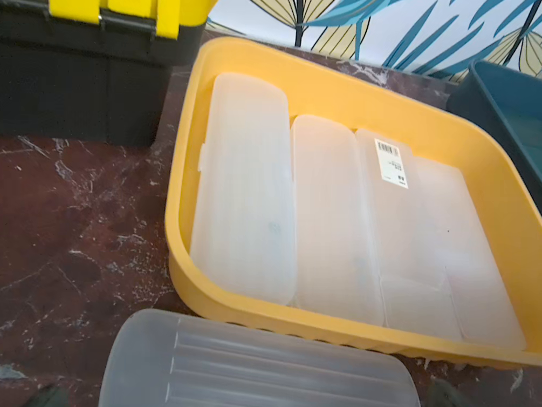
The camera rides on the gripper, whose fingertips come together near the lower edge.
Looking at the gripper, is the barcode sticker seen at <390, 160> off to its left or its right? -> Right
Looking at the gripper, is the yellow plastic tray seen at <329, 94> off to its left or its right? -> Right
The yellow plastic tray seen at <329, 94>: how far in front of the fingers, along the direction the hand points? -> 31.9 centimeters
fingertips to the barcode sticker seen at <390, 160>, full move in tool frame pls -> Right by 15.8 centimeters; down by 6.0 centimeters; forward by 29.8 centimeters
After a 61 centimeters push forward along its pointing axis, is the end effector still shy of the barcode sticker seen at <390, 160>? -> Nope
